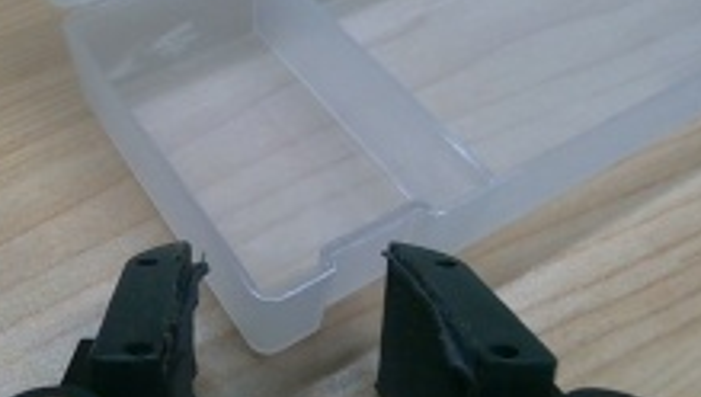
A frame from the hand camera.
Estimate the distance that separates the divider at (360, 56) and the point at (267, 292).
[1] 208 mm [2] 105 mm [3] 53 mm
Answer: 3
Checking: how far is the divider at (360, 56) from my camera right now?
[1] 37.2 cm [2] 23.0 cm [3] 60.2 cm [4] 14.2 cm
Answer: 4
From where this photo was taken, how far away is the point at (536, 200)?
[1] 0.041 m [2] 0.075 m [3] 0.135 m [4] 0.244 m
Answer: 3
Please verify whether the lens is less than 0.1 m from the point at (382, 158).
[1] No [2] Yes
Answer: 1
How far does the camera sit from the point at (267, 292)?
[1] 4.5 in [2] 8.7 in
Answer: 1
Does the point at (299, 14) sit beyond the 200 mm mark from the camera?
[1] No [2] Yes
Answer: 1
